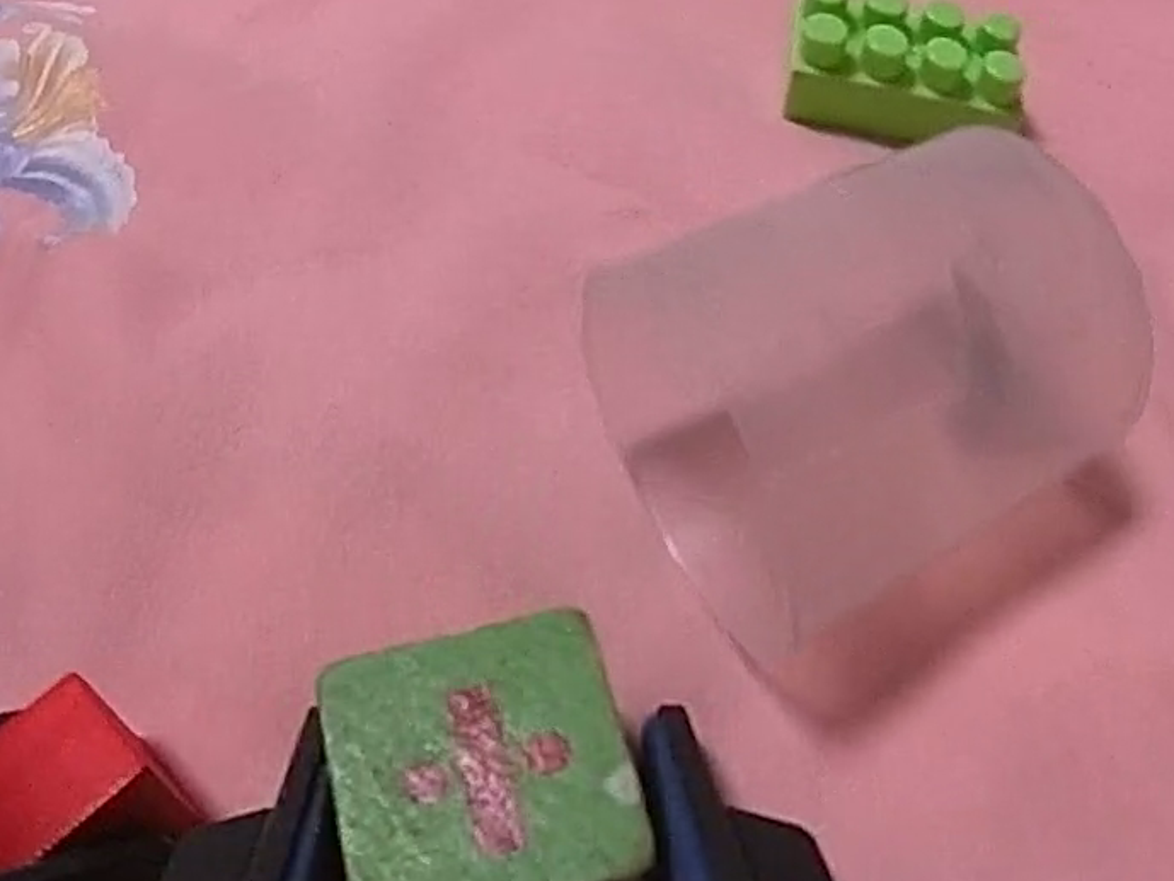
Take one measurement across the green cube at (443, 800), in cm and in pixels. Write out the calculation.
Actual size ~ 2.9 cm
Opposite edges: (338, 825), (631, 757)
Size in pixels = sqrt((631 - 338)**2 + (825 - 757)**2) = 301 px
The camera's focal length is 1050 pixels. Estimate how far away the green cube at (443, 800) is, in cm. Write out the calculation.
Distance = focal length * actual size / size in pixels = 1050 * 2.9 / 301 = 10.1 cm
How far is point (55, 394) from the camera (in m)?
0.160
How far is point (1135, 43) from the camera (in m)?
0.177
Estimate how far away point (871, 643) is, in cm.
12.2
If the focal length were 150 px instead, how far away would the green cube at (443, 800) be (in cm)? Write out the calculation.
Distance = focal length * actual size / size in pixels = 150 * 2.9 / 301 = 1.4 cm
